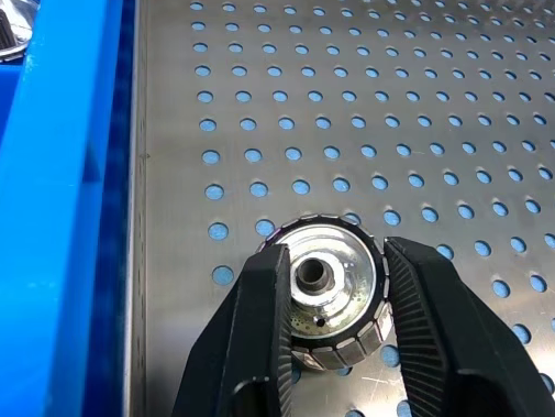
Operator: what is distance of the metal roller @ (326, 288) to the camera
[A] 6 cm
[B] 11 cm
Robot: [B] 11 cm
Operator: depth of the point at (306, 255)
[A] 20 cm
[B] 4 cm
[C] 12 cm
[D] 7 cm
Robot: [C] 12 cm
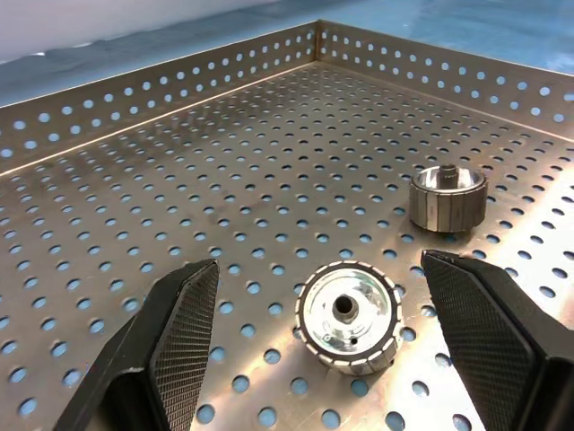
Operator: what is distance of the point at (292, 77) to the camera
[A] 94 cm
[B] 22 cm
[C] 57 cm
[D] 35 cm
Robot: [D] 35 cm
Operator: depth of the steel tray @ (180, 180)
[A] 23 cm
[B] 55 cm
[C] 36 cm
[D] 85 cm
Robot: [A] 23 cm
